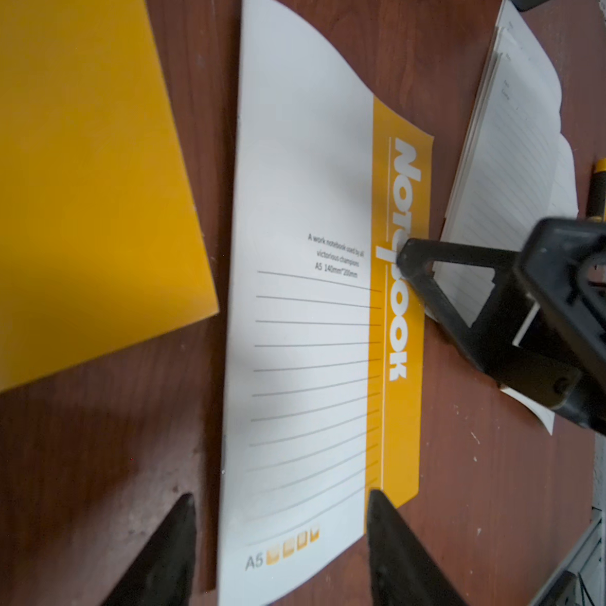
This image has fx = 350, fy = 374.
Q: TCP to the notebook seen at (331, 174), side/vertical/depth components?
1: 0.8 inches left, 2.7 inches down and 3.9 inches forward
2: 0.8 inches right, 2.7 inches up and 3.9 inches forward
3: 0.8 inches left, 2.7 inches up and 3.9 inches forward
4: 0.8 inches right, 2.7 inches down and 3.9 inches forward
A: 2
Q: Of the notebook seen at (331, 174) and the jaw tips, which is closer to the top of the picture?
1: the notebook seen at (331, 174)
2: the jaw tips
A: 1
